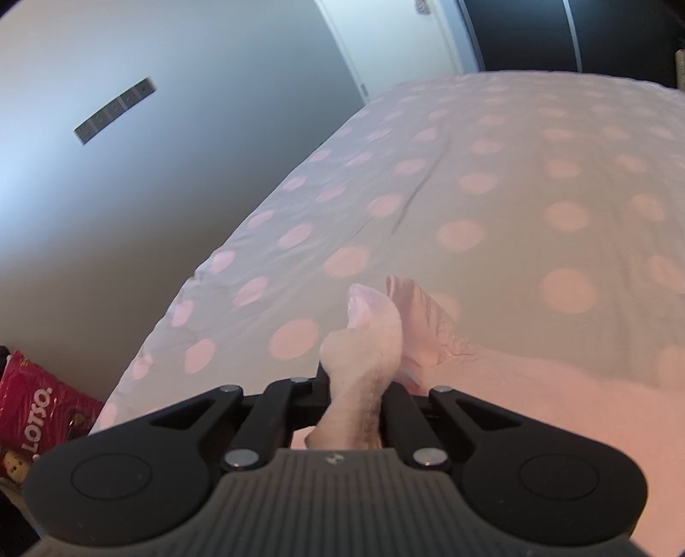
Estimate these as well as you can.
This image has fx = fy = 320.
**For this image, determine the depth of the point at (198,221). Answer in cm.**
147.7 centimeters, roughly.

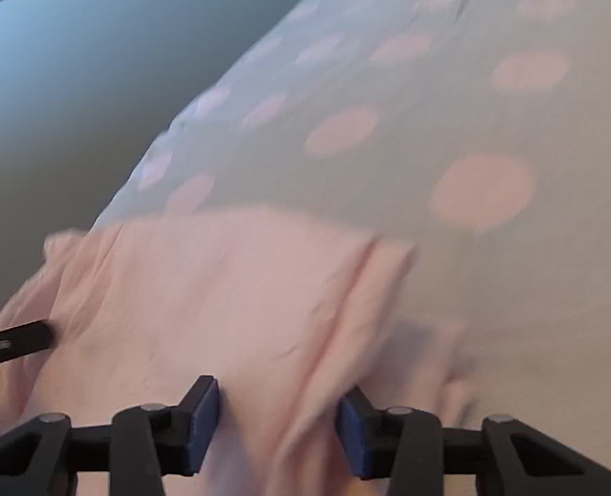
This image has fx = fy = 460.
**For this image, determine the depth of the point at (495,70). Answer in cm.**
38.8 centimeters, roughly.

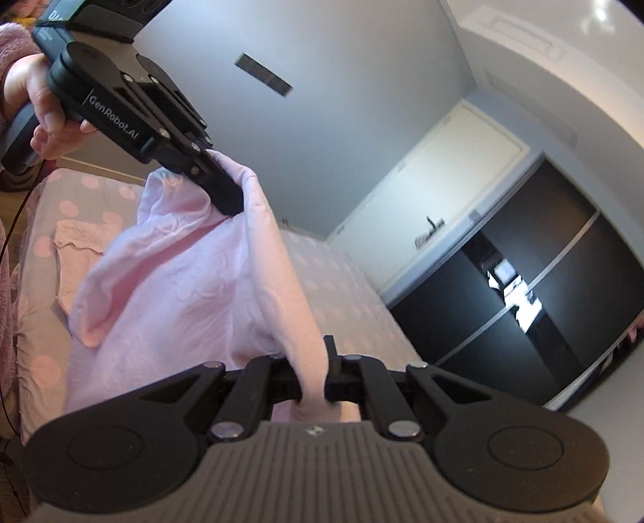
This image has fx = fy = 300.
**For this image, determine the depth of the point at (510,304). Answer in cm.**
205.1 centimeters, roughly.

